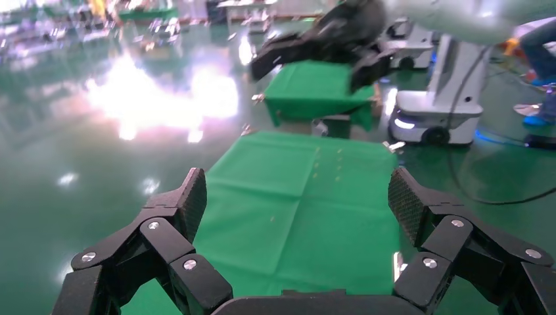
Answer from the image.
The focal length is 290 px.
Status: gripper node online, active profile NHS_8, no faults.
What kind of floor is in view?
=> It is a shiny green floor in a large indoor space.
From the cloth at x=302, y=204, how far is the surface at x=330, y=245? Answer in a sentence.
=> The distance separating the cloth at x=302, y=204 and the surface at x=330, y=245 is roughly 6.1 inches.
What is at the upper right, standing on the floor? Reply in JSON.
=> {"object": "white robot base"}
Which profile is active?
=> The active profile is NHS_8.
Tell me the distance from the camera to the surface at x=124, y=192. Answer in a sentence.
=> The photo places the surface at x=124, y=192 at a depth of 48.0 inches.
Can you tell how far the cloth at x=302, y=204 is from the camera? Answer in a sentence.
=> The cloth at x=302, y=204 sits 31.8 inches from the camera.
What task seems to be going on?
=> The task isn't clear, but the gripper is open above a cloth and isn't holding anything.
